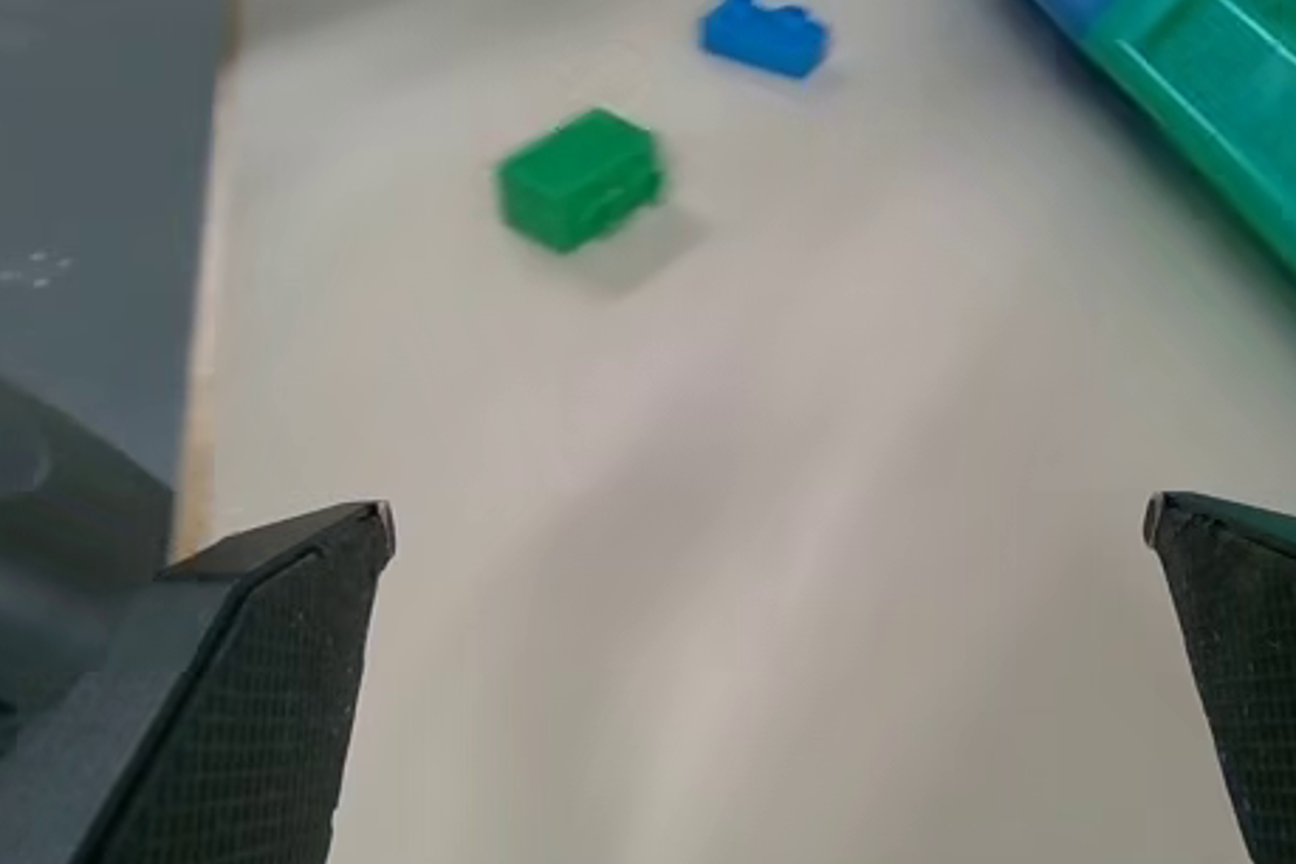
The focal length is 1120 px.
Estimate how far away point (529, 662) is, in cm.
17.1
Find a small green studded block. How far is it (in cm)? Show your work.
Pixel: (580, 179)
Edges: (509, 223), (654, 139)
Size in the image = √((654 − 509)² + (223 − 139)²) = 168 px
Real size ≈ 3.6 cm
Depth = focal length × real size / size in the image = 1120 × 3.6 / 168 = 24.0 cm
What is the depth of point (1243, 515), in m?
0.092
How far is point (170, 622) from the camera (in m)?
0.069
